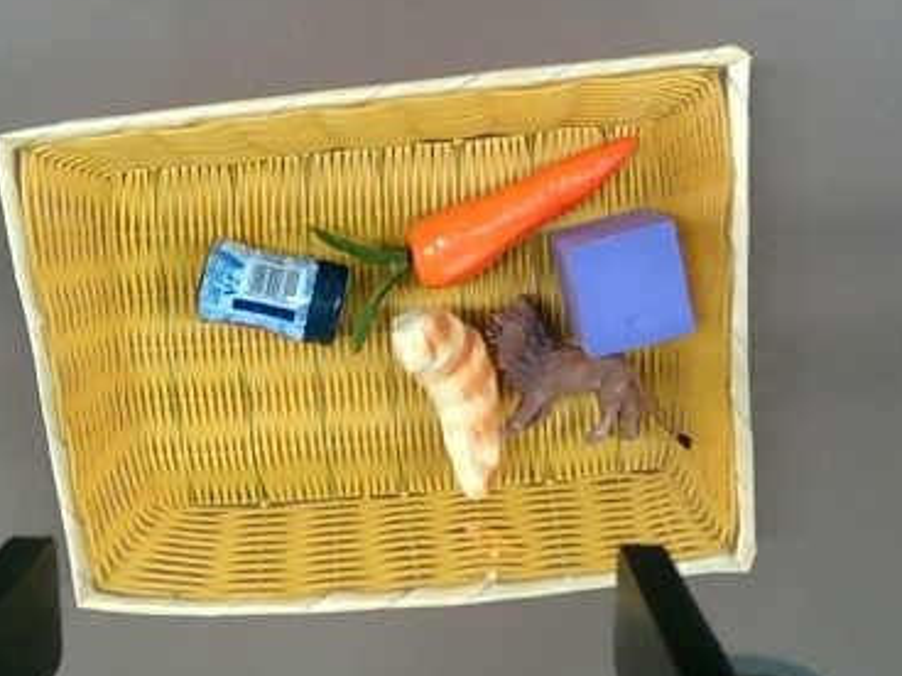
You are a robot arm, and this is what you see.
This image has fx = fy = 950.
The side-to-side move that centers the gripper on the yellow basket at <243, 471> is 9 cm to the left.
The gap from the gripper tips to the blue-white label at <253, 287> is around 36 cm.
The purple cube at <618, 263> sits 35 cm from the gripper's fingertips.
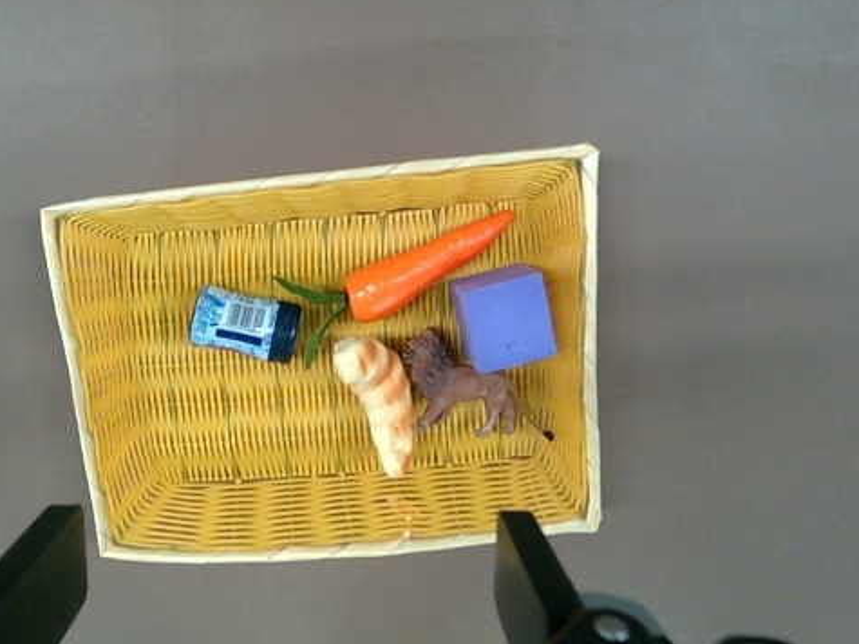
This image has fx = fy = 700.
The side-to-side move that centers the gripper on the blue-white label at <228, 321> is 7 cm to the left.
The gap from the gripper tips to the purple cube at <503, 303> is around 35 cm.
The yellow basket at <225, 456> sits 44 cm from the gripper's fingertips.
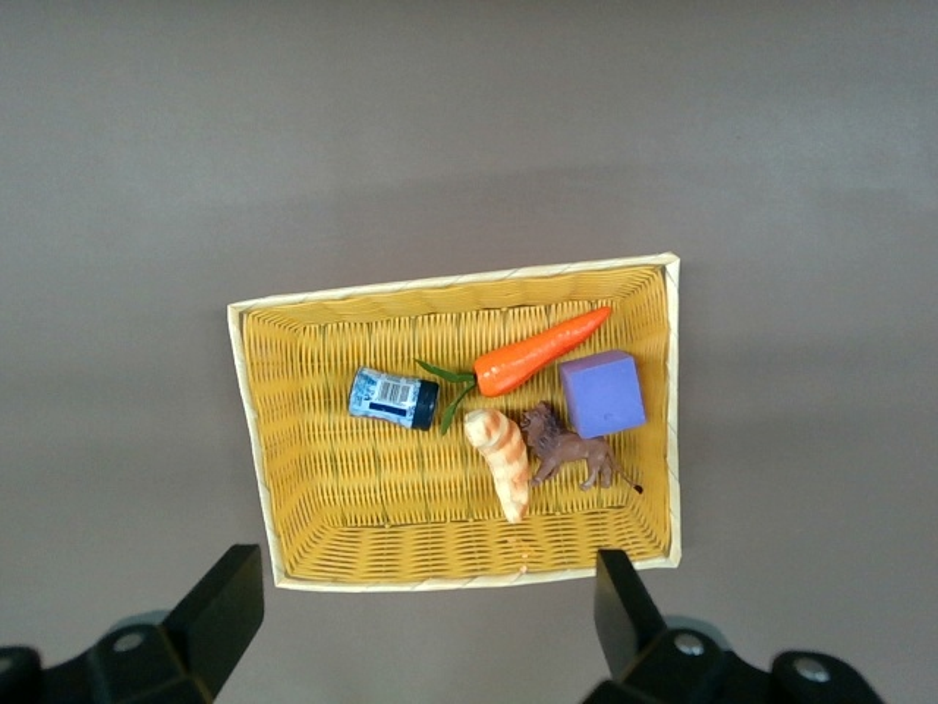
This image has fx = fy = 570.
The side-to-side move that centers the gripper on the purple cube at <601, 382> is 13 cm to the right.
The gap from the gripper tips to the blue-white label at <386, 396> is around 36 cm.
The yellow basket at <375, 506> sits 44 cm from the gripper's fingertips.
